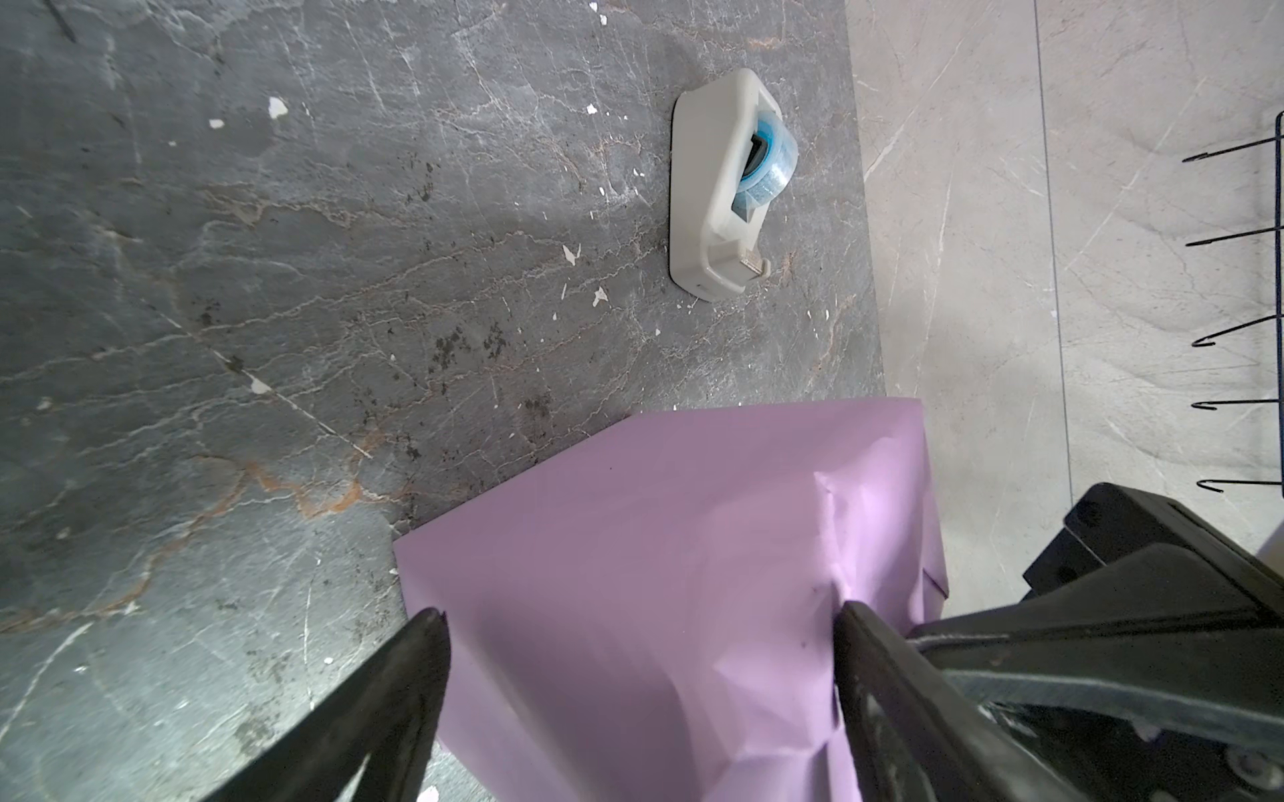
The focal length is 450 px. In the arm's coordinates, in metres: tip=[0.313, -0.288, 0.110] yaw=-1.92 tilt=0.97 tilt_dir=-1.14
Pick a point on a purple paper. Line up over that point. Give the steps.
Purple paper: at (639, 583)
Spot straight below the gripper: (637, 638)
Error right in the image ≈ -0.007 m
Error up in the image ≈ 0.012 m
Image right, in the arm's axes = (cos(yaw), sin(yaw)) = (cos(-1.92), sin(-1.92)) = (-0.342, -0.940)
Image up, in the arm's axes = (-sin(yaw), cos(yaw)) = (0.940, -0.342)
Move = error right · image right + error up · image up = -0.007 · (-0.342, -0.940) + 0.012 · (0.940, -0.342) = (0.014, 0.002) m
Goal = tip + move = (0.313, -0.288) + (0.014, 0.002) = (0.327, -0.286) m
Length of the move = √(0.014² + 0.002²) = 0.014 m
Lined up already (within 0.02 m)? 0.014 < 0.02, so yes
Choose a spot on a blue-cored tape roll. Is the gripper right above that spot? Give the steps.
Blue-cored tape roll: at (773, 154)
Spot straight below the gripper: (637, 638)
Error right in the image ≈ 0.147 m
Error up in the image ≈ 0.192 m
Image right, in the arm's axes = (cos(yaw), sin(yaw)) = (cos(-1.92), sin(-1.92)) = (-0.342, -0.940)
Image up, in the arm's axes = (-sin(yaw), cos(yaw)) = (0.940, -0.342)
Move = error right · image right + error up · image up = 0.147 · (-0.342, -0.940) + 0.192 · (0.940, -0.342) = (0.130, -0.204) m
Goal = tip + move = (0.313, -0.288) + (0.130, -0.204) = (0.443, -0.492) m
Length of the move = √(0.130² + (-0.204)²) = 0.242 m
Lined up (within 0.02 m)? 0.242 ≥ 0.02, so no
